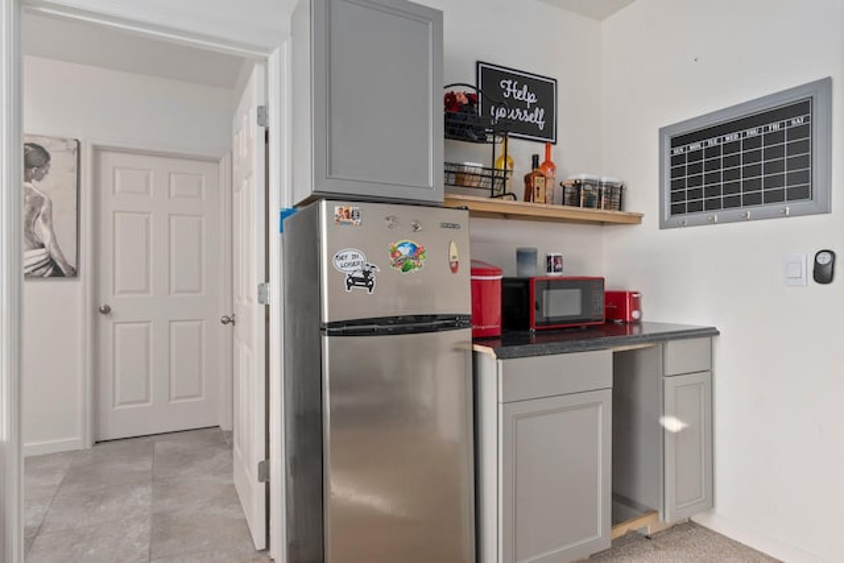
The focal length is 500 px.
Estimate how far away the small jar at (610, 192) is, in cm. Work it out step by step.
Endpoints: (611, 178), (611, 210)
True size ≈ 16.7 cm
Size in pixels = 210 − 178 = 32 px
Depth = focal length × true size / size in pixels = 500 × 16.7 / 32 = 260.9 cm
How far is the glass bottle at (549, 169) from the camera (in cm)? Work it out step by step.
Endpoints: (544, 146), (553, 200)
True size ≈ 27.2 cm
Size in pixels = √((553 − 544)² + (200 − 146)²) = 55 px
Depth = focal length × true size / size in pixels = 500 × 27.2 / 55 = 247.3 cm
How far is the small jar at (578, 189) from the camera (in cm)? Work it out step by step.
Endpoints: (561, 191), (599, 191)
True size ≈ 19.3 cm
Size in pixels = 599 − 561 = 38 px
Depth = focal length × true size / size in pixels = 500 × 19.3 / 38 = 253.9 cm
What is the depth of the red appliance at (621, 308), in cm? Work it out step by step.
Endpoints: (604, 306), (641, 306)
True size ≈ 18.6 cm
Size in pixels = 641 − 604 = 37 px
Depth = focal length × true size / size in pixels = 500 × 18.6 / 37 = 251.4 cm
